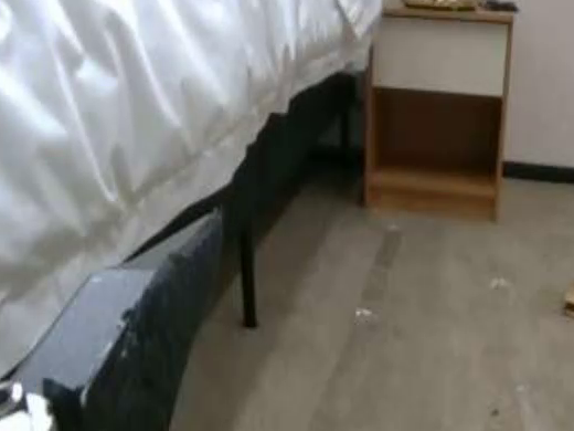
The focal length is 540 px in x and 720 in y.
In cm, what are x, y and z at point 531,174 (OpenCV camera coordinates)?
(85.3, -11.1, 178.0)

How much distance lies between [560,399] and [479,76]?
0.77 m

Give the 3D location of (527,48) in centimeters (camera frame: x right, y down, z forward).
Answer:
(79.8, -42.1, 170.7)

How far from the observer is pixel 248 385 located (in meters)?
0.94

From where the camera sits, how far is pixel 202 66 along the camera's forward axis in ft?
2.01

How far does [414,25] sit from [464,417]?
873mm

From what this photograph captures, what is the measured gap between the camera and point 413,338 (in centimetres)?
102.8

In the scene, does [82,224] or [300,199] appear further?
[300,199]

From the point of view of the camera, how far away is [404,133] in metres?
1.79

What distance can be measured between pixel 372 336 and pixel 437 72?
2.175 ft

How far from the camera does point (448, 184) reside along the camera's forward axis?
154.0cm

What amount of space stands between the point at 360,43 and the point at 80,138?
960 mm

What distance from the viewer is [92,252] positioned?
491 millimetres

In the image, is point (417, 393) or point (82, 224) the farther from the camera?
point (417, 393)

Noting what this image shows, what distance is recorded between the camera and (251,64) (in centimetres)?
73.2

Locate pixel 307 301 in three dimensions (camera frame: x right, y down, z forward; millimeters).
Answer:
(48, 138, 1165)

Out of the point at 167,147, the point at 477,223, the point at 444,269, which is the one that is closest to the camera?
the point at 167,147

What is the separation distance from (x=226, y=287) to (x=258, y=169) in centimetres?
33.5

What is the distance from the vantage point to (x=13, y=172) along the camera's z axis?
395 mm

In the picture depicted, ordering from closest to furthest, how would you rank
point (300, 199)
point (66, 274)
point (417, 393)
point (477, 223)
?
1. point (66, 274)
2. point (417, 393)
3. point (477, 223)
4. point (300, 199)

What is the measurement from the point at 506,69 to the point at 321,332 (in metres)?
0.77

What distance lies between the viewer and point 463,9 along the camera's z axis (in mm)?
1450
